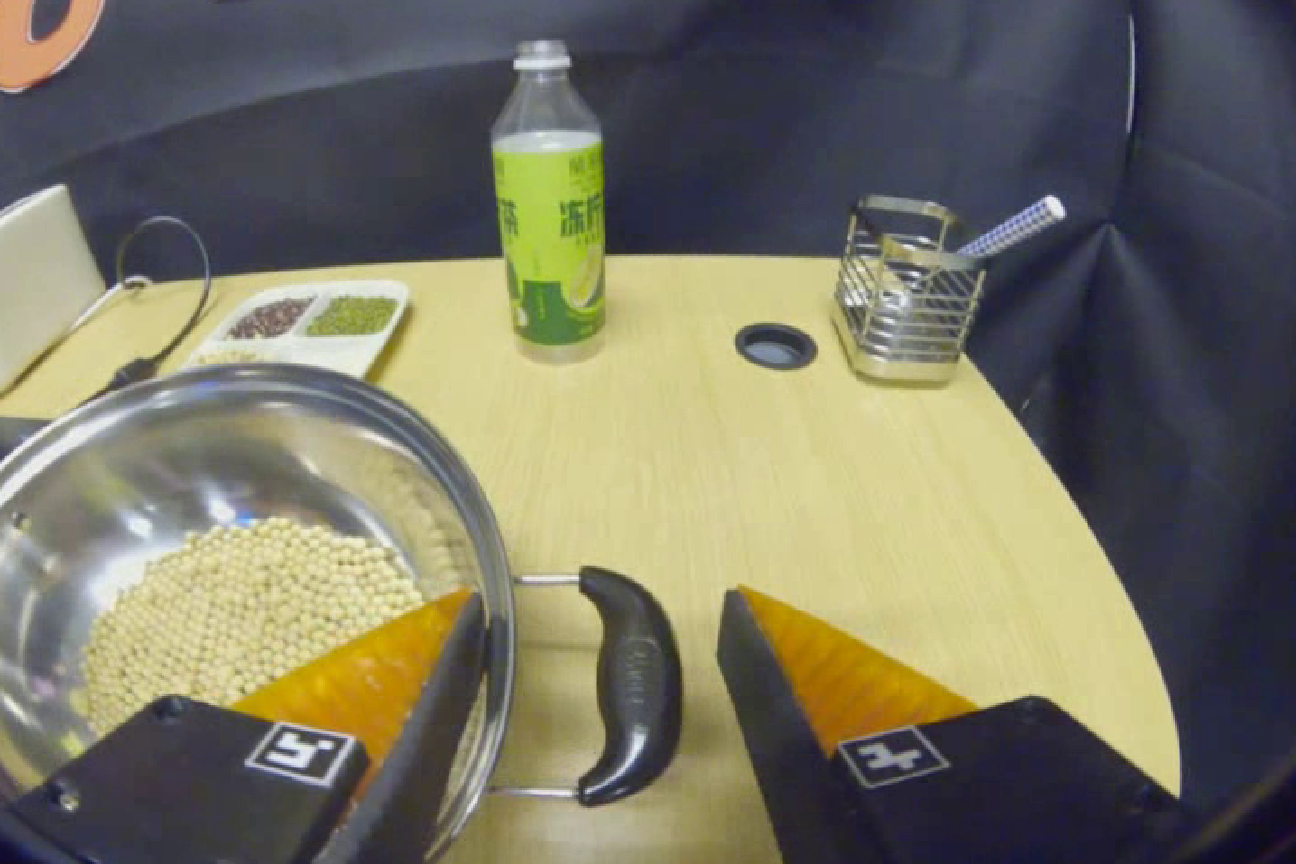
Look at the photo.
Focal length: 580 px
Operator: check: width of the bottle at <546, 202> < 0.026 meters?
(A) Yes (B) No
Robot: (B) No
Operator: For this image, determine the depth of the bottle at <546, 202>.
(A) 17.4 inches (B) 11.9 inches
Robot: (B) 11.9 inches
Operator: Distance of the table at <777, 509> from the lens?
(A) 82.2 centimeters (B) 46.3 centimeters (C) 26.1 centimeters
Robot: (C) 26.1 centimeters
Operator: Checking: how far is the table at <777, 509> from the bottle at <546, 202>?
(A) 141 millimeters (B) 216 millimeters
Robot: (B) 216 millimeters
